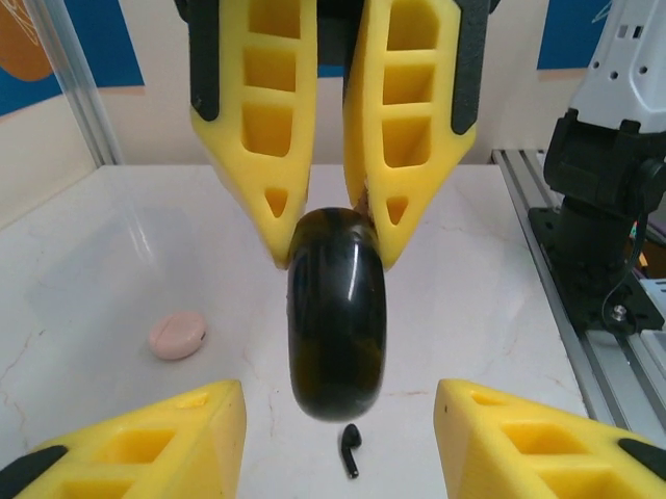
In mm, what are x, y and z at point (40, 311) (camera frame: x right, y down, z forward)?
(-306, 67, 422)

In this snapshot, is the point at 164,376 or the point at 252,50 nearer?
the point at 252,50

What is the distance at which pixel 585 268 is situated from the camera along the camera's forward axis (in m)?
0.39

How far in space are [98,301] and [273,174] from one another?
0.42 metres

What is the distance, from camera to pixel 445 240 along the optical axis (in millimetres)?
472

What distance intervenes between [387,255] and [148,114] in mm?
790

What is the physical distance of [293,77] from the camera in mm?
89

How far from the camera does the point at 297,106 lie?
0.09 metres

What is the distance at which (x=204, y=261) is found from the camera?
0.48 metres

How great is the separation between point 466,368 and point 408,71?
0.28 meters

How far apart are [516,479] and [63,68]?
34.78 inches

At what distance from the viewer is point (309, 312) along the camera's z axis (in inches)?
3.10

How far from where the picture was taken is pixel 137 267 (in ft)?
1.56

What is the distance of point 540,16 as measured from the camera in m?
0.57

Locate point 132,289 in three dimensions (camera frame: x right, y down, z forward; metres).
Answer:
(-0.218, 0.046, 0.441)

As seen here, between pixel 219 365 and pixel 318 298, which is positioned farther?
pixel 219 365

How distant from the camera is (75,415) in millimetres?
314

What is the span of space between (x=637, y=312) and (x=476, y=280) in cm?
13.5

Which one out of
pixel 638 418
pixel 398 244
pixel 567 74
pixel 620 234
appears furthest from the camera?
pixel 567 74

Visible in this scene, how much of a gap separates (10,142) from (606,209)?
792mm

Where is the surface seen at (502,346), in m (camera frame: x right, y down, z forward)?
(0.139, 0.083, 0.338)

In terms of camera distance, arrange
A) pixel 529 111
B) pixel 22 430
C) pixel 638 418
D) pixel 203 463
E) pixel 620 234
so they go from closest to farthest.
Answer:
pixel 203 463 < pixel 638 418 < pixel 22 430 < pixel 620 234 < pixel 529 111
